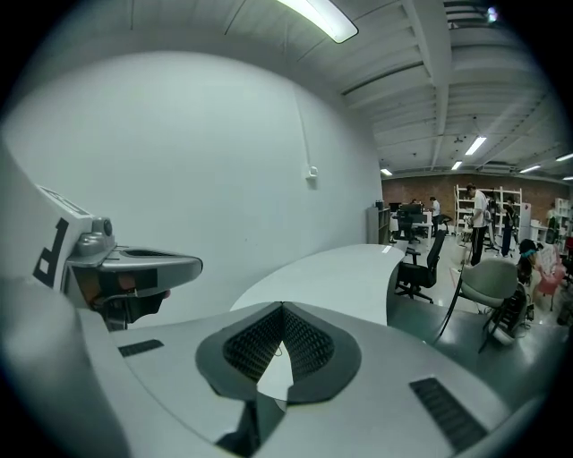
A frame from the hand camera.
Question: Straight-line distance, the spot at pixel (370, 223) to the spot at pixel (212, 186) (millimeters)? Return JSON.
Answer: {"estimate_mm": 1716}

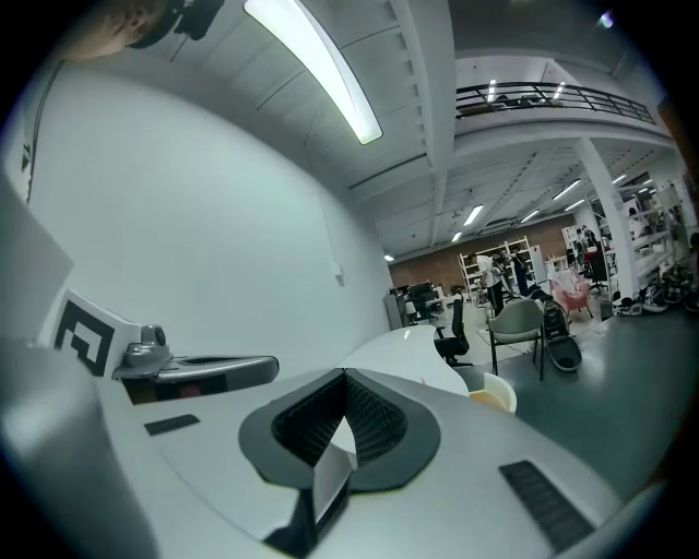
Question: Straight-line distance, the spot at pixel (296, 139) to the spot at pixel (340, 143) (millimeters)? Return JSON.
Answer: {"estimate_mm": 431}

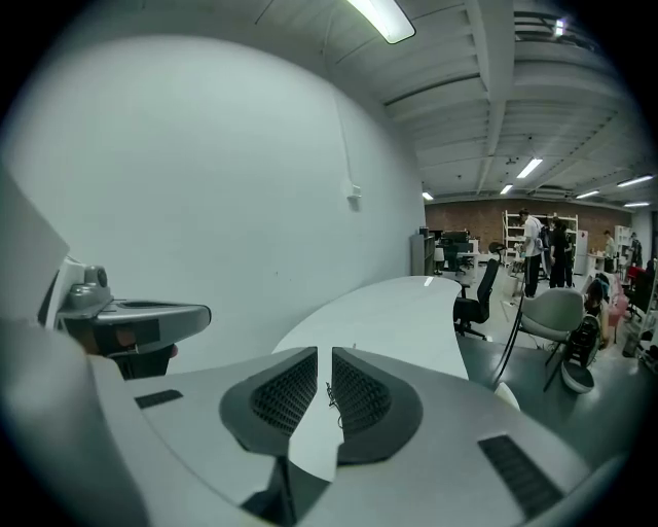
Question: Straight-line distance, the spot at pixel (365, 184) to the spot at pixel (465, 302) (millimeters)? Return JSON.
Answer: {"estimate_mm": 1603}

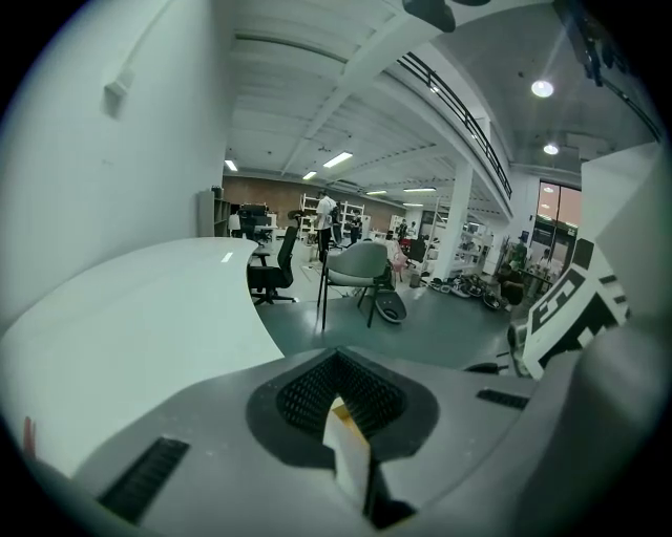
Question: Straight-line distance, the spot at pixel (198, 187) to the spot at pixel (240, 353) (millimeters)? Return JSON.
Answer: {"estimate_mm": 1562}

